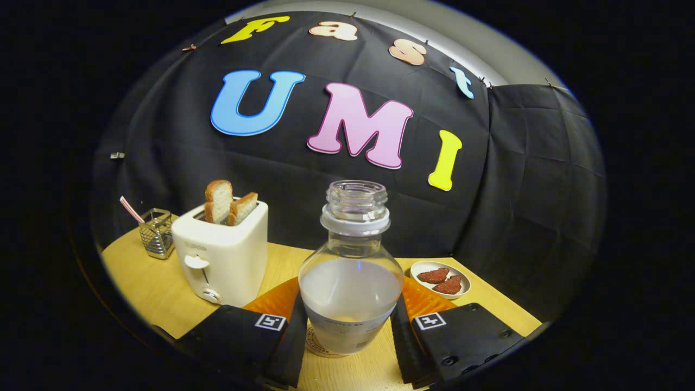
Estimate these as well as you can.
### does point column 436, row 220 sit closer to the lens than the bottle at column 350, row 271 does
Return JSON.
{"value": false}

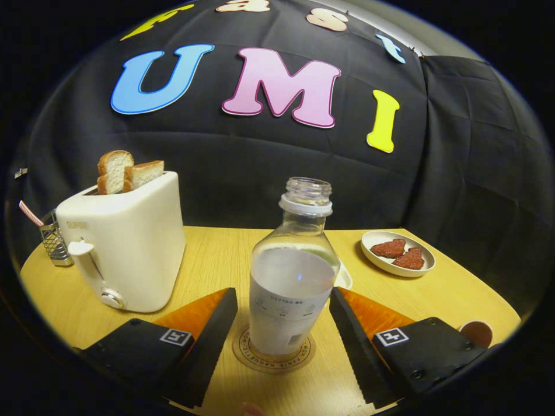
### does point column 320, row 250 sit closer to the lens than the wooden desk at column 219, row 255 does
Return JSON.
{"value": true}

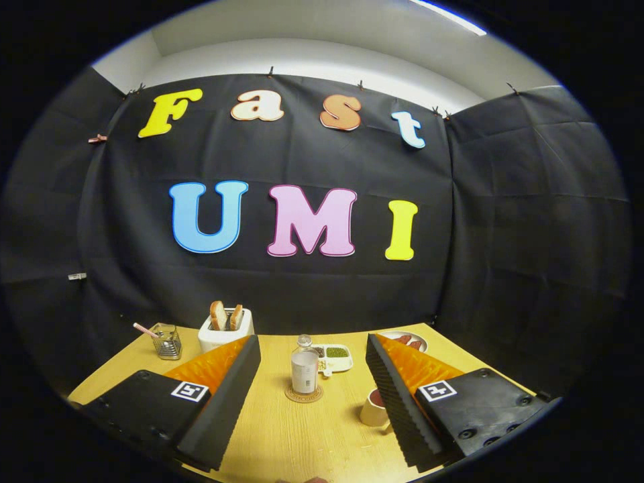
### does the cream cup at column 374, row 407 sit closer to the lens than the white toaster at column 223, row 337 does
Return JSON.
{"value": true}

